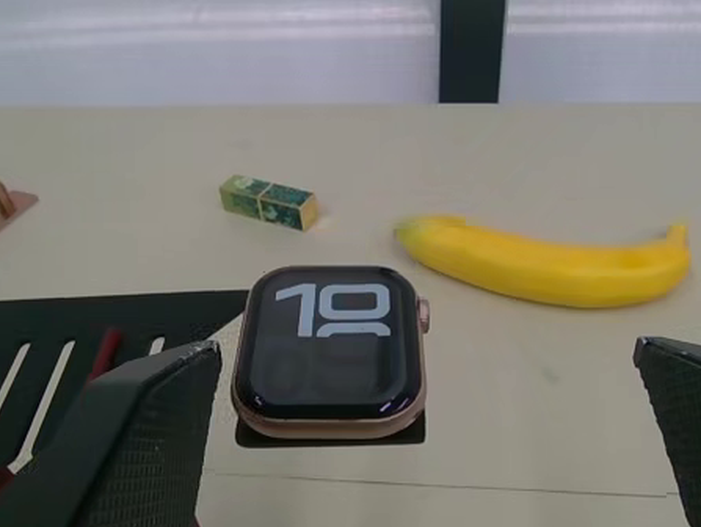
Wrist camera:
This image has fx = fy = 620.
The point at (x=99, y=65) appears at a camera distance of 77.3 cm.
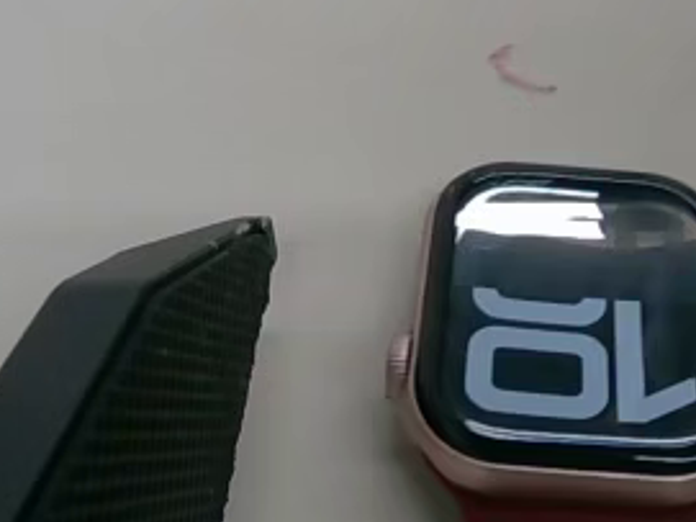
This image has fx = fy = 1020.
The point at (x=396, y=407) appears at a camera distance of 10.7 cm.
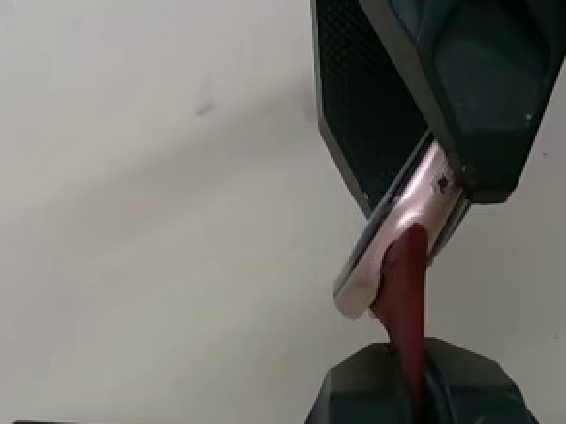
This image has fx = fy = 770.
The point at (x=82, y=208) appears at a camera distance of 31.6 cm.
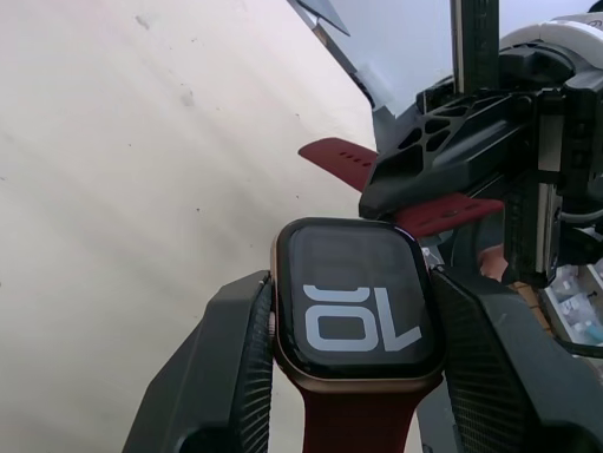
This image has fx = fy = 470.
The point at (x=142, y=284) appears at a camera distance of 16.6 cm.
